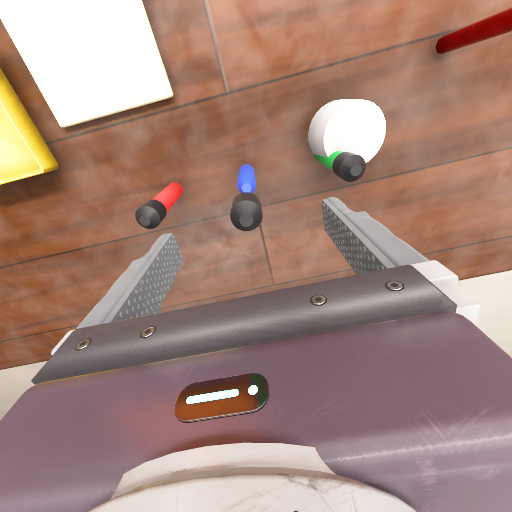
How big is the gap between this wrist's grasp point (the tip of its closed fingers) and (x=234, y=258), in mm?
209

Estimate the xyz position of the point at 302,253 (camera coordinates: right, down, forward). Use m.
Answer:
(0.074, -0.004, 0.390)

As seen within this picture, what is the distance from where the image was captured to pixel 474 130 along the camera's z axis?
310 millimetres

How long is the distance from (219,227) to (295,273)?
0.480ft

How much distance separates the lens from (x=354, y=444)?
0.038 meters

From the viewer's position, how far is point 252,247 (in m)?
0.382

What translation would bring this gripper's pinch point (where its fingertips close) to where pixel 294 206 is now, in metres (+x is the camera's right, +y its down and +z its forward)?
(0.060, -0.052, 0.167)

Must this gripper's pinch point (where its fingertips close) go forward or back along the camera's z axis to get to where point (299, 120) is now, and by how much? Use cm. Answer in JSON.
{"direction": "forward", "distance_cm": 11.4}

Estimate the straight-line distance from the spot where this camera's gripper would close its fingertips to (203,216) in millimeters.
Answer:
188

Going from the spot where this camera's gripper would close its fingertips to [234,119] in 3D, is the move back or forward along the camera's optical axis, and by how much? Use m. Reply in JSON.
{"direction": "forward", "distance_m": 0.111}

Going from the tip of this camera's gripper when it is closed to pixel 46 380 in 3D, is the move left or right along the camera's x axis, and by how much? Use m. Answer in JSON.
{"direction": "left", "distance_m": 0.051}

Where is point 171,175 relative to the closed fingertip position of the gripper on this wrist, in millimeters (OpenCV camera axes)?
(-107, -88, 141)

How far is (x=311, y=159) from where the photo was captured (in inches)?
12.64

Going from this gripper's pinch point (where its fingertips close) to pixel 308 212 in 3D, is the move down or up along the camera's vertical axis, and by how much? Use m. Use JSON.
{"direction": "up", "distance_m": 0.044}

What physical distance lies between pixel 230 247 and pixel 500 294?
199.7cm

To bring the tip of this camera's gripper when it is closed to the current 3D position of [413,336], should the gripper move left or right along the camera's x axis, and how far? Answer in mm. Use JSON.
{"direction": "right", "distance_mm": 38}

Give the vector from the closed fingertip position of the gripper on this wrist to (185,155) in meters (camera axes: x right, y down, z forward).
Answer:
(-0.085, -0.110, 0.129)

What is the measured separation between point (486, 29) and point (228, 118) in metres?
0.248

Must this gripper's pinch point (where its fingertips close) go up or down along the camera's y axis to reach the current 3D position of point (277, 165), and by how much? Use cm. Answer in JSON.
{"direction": "up", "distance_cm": 10.0}

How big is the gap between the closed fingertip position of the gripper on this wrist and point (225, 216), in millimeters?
180
